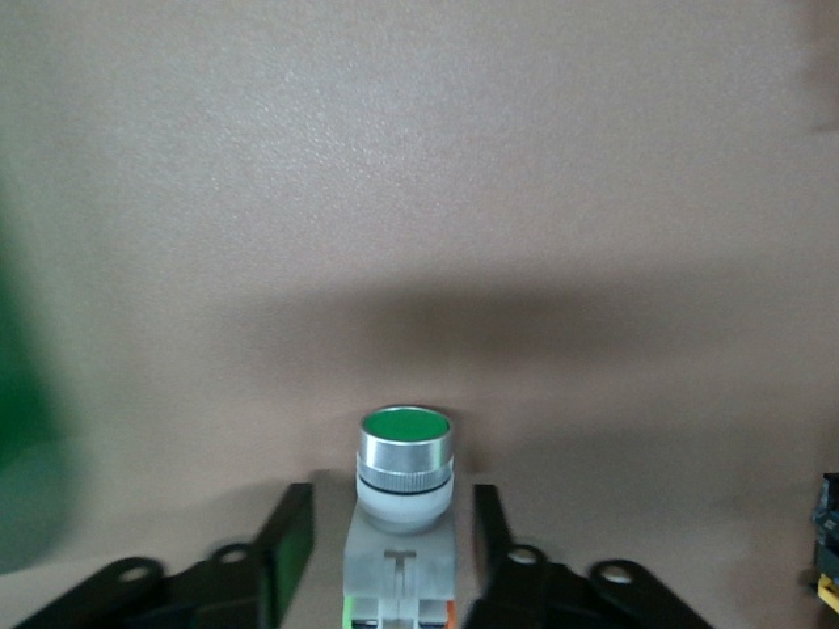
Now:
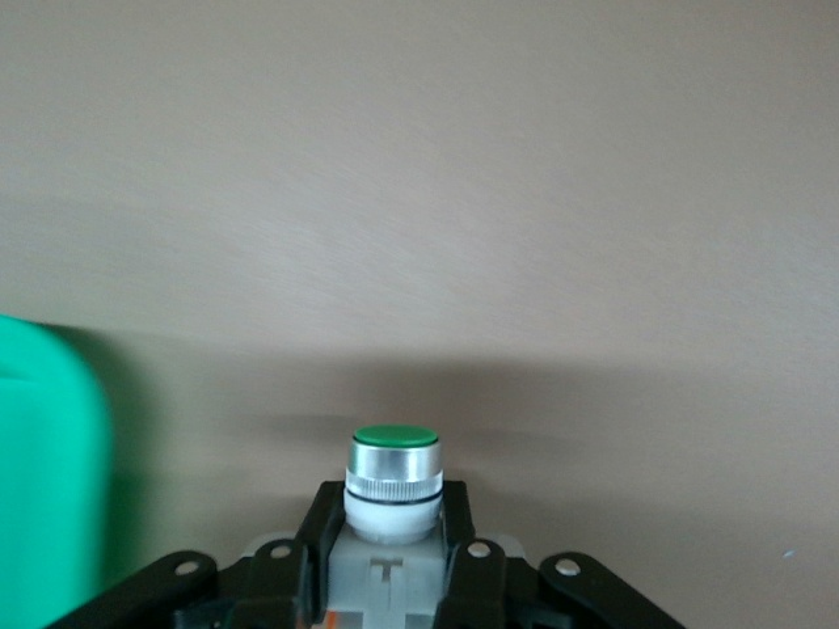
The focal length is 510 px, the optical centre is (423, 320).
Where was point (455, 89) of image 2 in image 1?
out of view
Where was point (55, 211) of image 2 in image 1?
out of view
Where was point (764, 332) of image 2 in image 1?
out of view
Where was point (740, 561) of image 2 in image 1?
out of view
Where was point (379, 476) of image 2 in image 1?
moved
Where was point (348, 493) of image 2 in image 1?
moved
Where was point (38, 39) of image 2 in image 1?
out of view
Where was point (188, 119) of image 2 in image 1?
out of view
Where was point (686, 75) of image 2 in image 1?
out of view
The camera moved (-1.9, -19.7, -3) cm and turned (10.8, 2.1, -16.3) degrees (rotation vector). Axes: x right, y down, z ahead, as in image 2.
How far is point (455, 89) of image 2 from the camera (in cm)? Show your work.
In image 1: out of view, so can't triangulate
Depth ~ 18.4 cm
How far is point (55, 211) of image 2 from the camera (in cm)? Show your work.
In image 1: out of view, so can't triangulate
Depth ~ 18.2 cm
